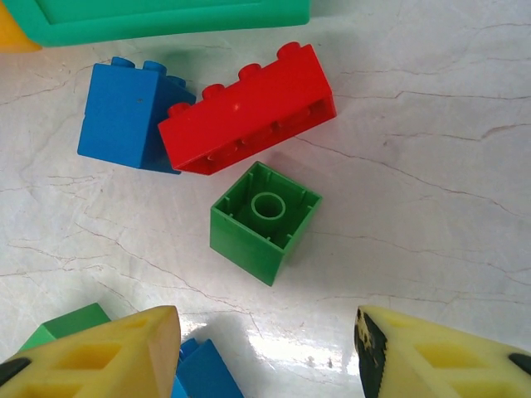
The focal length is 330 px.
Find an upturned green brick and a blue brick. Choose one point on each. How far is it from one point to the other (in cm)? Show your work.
Upturned green brick: at (265, 220), depth ≈ 12.0 cm
Blue brick: at (128, 112), depth ≈ 12.7 cm
Offset in the image plane ≈ 6.8 cm
Depth offset = 12.7 − 12.0 = 0.7 cm
Straight-line distance = √(offset in the image plane² + depth offset²) = √(6.8² + 0.7²) = 6.8 cm
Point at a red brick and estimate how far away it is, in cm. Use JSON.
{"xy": [249, 108], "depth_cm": 11.3}
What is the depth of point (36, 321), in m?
0.181
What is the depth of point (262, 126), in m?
0.113
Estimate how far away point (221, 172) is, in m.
0.150
